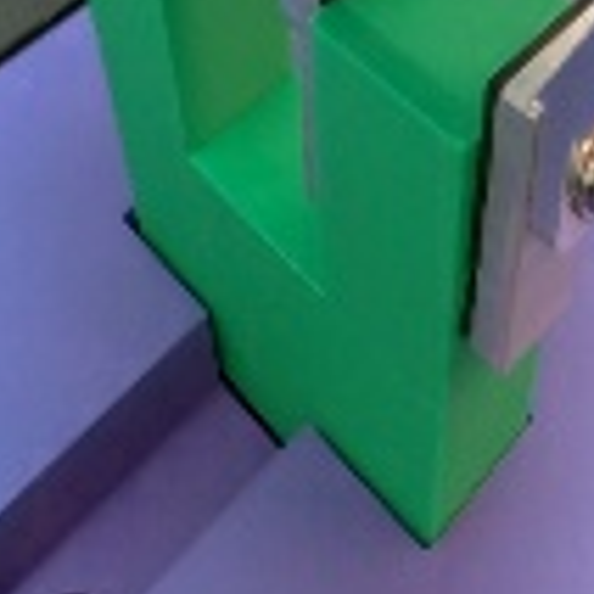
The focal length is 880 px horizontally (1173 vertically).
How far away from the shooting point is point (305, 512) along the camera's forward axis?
0.178 m

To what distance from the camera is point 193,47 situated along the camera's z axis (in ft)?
0.589

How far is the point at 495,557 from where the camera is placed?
0.168 m

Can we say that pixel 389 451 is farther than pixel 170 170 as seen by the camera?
No

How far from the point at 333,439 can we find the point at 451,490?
2.9cm

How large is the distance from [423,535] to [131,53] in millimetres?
96

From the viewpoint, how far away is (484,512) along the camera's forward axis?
17.3cm

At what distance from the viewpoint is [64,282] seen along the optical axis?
8.55 inches

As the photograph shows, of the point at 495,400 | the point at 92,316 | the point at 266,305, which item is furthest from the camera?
the point at 92,316

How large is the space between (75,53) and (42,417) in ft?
0.318

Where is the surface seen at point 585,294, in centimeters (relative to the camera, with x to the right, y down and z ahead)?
(6.7, 0.0, 20.0)

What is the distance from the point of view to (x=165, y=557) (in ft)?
0.653

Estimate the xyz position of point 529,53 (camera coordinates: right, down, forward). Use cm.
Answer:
(3.3, -2.6, 12.5)

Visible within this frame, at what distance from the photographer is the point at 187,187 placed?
0.197m

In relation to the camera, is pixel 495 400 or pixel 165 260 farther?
pixel 165 260

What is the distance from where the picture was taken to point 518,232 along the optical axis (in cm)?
12.3

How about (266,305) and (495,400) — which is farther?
(266,305)

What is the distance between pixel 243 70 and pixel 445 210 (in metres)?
0.078

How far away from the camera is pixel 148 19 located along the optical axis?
0.178m

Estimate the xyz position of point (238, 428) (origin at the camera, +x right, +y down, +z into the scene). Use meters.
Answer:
(-0.014, 0.024, 0.216)

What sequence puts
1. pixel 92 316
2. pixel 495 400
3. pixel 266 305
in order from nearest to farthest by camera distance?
pixel 495 400
pixel 266 305
pixel 92 316
